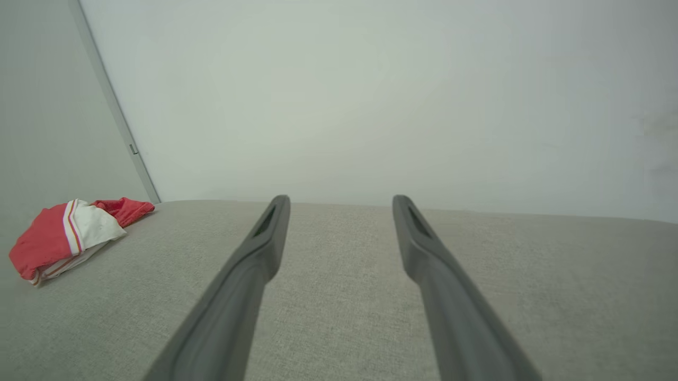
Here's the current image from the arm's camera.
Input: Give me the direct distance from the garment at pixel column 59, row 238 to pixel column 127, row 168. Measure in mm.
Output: 586 mm.
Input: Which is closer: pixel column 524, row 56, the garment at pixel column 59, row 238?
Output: The garment at pixel column 59, row 238.
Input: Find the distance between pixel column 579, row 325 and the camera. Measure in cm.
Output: 22.2 cm.
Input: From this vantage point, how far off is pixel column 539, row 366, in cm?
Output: 19.6 cm.
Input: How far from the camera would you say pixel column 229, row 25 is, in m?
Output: 0.632 m.
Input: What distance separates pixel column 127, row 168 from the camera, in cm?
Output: 89.5 cm.
